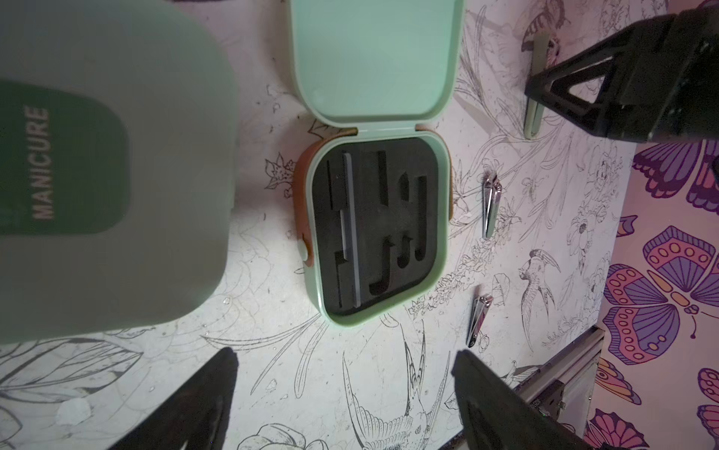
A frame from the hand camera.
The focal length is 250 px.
Measure the straight-line distance from the point at (640, 150) to the shut case marked MANICURE at (117, 175). Roughly is fine. Roughly 69 cm
Give me the range from the camera to the point at (67, 243). Roughly is fine. Roughly 8 cm
How far back from the lens is the shut case marked MANICURE at (117, 175)? Roughly is fine. Roughly 8 cm
From where the camera is, is the point at (506, 347) the more distant one compared to the point at (60, 138)? Yes
Is the point at (183, 351) less than 30 cm from the camera? Yes
